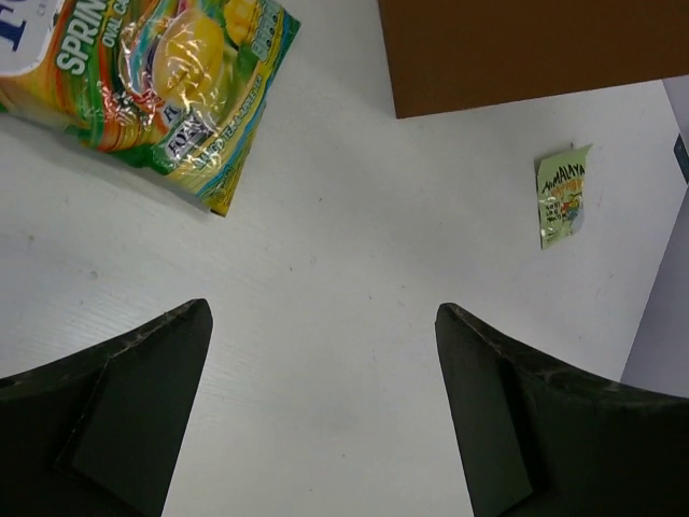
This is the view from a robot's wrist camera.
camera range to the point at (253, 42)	24 cm.
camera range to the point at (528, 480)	8 cm.
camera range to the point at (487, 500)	10 cm.
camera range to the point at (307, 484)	34 cm.
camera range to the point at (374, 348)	36 cm.
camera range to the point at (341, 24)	30 cm.
